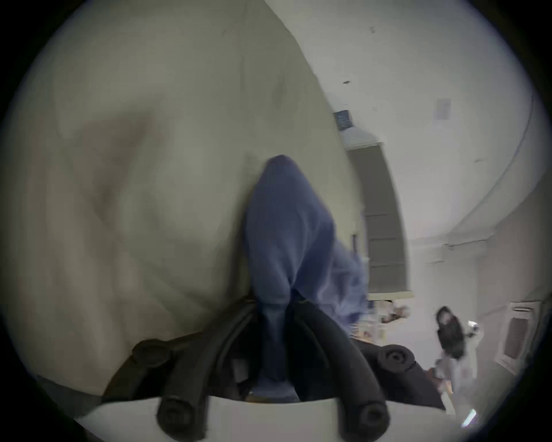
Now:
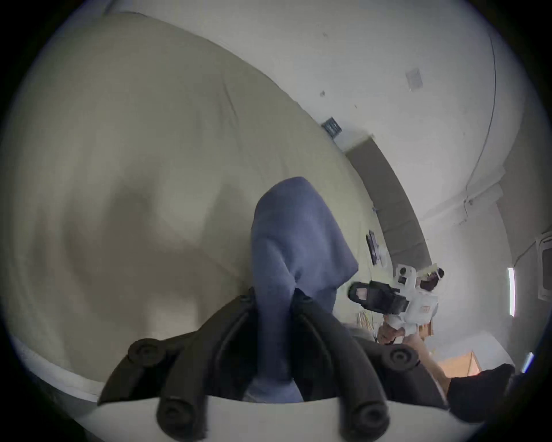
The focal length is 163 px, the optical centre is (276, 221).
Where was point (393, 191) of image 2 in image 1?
[387, 203]
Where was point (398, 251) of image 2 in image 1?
[378, 265]
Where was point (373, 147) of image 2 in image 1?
[378, 154]
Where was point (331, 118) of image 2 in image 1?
[346, 111]
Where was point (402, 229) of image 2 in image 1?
[387, 244]
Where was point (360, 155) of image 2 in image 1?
[362, 157]
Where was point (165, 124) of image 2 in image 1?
out of view
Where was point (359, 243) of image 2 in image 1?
[345, 238]
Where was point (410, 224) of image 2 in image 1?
[396, 241]
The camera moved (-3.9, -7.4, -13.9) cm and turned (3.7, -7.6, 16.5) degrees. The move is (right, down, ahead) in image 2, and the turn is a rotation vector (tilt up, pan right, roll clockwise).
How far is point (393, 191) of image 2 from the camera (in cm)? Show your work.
Same point in image 1: (387, 203)
Lens distortion: too large to triangulate
Depth ≈ 97.9 cm
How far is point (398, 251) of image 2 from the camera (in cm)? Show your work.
Same point in image 1: (378, 265)
Lens distortion: too large to triangulate
Depth ≈ 86.4 cm
